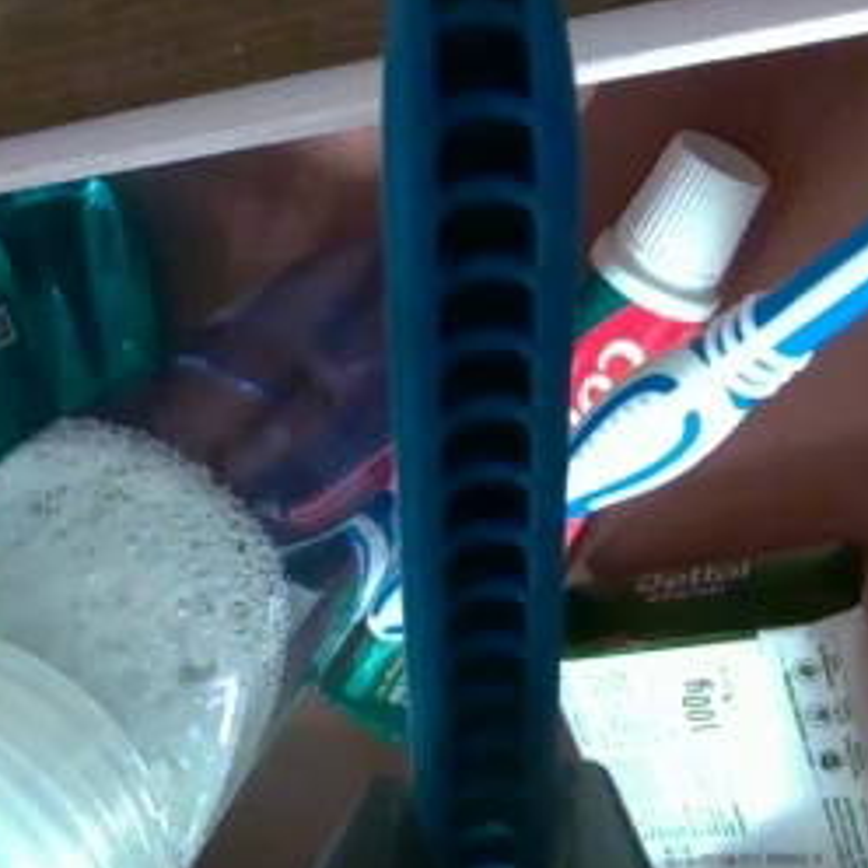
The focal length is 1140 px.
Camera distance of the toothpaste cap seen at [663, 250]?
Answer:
It's roughly 0.170 m from the lens.
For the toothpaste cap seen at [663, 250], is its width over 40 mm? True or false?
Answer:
False.
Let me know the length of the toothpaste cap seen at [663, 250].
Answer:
Looks like 0.027 m.
